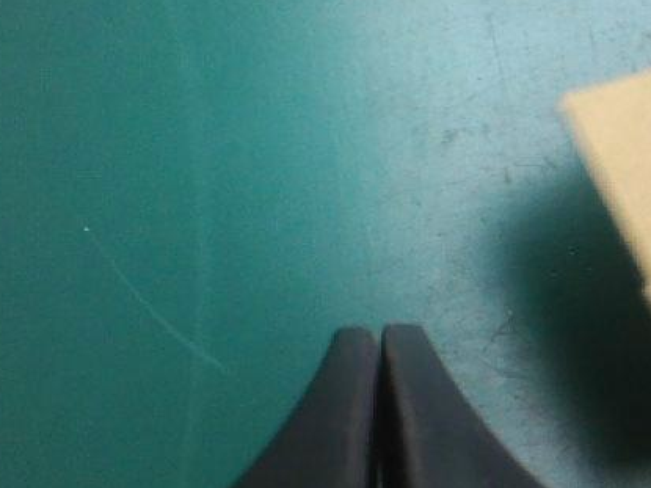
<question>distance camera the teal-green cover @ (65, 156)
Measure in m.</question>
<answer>The camera is 0.346 m from the teal-green cover @ (65, 156).</answer>
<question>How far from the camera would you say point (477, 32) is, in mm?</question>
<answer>About 341 mm from the camera.</answer>
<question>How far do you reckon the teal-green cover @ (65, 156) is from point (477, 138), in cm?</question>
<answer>About 18.1 cm apart.</answer>
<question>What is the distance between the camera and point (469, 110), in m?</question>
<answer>It's about 0.337 m away.</answer>
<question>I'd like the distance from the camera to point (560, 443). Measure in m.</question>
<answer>Approximately 0.317 m.</answer>
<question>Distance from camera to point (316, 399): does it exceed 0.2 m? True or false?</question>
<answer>false</answer>
